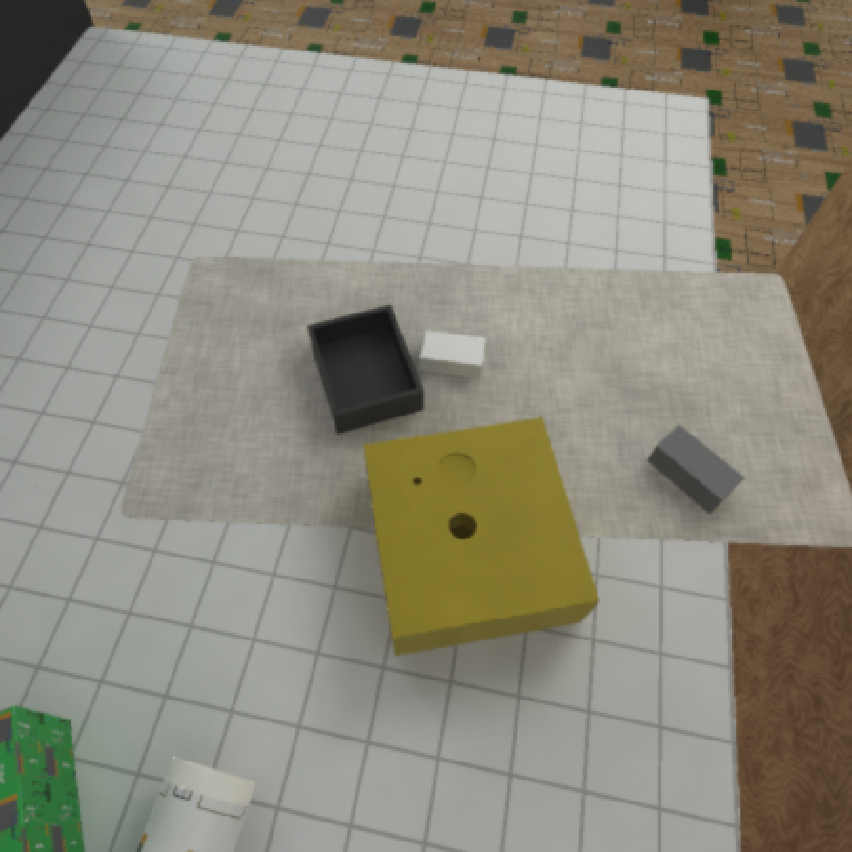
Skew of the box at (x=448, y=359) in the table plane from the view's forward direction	82 degrees
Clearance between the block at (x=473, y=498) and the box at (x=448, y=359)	4 inches
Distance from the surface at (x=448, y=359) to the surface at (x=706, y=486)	11 inches
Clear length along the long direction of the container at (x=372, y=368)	4 inches
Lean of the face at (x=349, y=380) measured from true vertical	90 degrees
